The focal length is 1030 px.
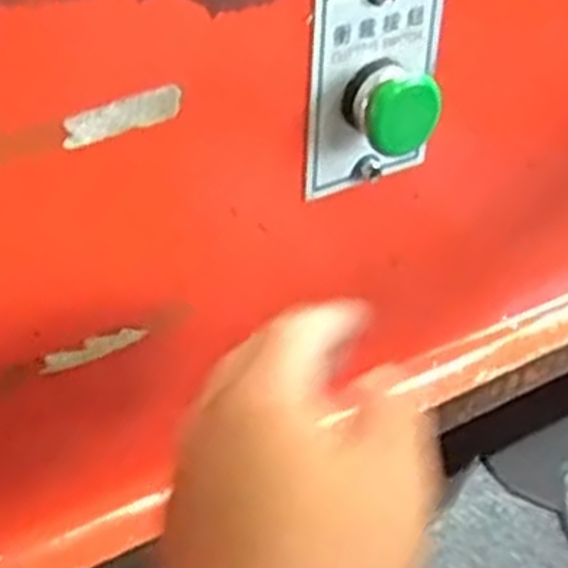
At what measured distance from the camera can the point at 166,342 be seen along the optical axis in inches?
16.23

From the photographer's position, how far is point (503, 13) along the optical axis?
2.219 ft

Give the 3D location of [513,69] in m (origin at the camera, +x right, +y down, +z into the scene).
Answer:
(0.158, -0.149, 0.702)

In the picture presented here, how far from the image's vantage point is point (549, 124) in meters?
0.725

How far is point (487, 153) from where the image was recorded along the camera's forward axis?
2.460 feet

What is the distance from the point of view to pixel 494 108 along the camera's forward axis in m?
0.726

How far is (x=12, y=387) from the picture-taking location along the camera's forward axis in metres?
0.391

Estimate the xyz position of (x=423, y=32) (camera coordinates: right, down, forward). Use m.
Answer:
(0.054, -0.098, 0.394)

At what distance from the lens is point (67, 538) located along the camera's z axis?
42.9 centimetres

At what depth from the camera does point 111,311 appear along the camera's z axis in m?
0.388

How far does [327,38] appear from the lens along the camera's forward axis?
37.0cm

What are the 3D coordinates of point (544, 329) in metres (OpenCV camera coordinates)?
(0.135, 0.022, 0.544)
